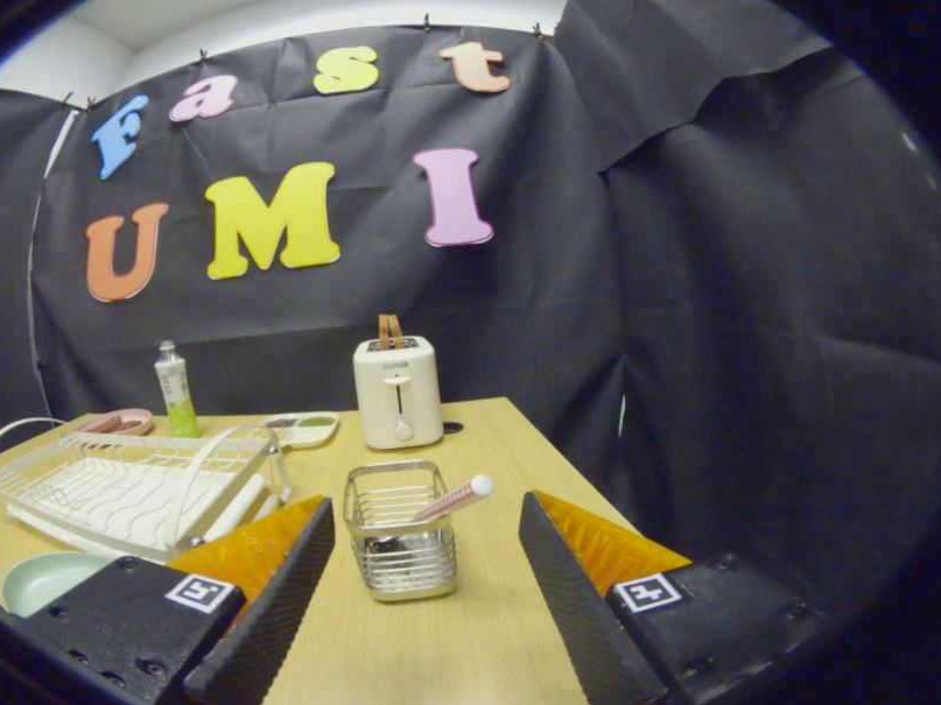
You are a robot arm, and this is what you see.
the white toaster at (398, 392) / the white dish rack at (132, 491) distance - 406 millimeters
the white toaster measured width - 114 millimeters
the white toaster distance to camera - 522 millimeters
